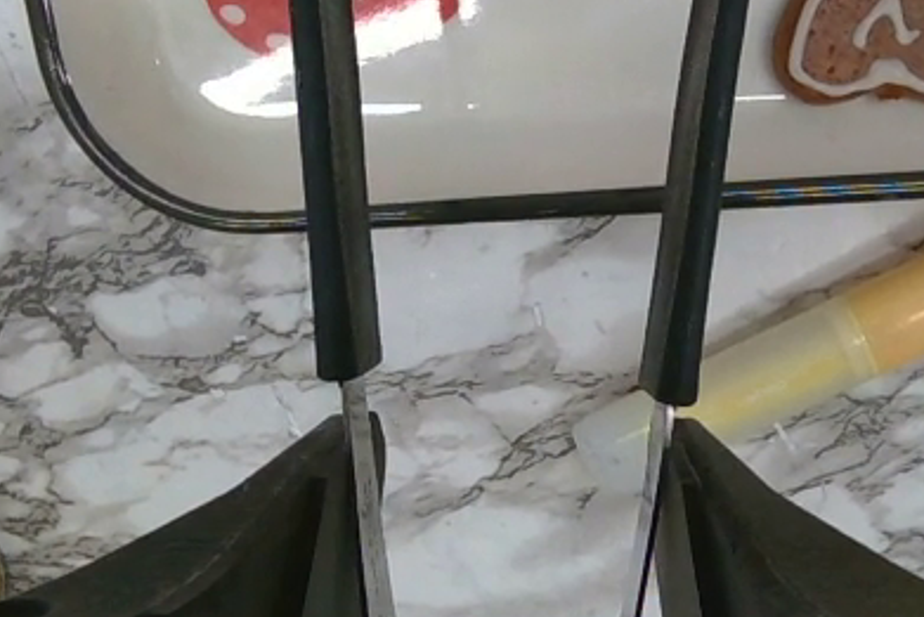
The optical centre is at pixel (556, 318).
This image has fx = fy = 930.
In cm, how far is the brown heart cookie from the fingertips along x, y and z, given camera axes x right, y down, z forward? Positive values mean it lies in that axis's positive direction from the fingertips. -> [8.2, -8.7, 5.9]
